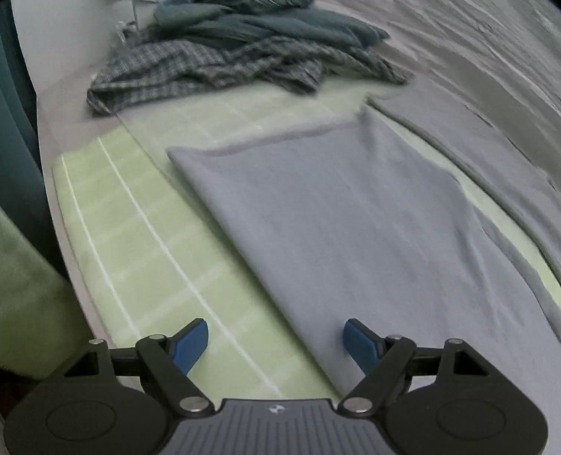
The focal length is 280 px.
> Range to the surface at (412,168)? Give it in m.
0.265 m
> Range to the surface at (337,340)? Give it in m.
0.155 m
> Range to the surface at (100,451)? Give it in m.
0.032 m
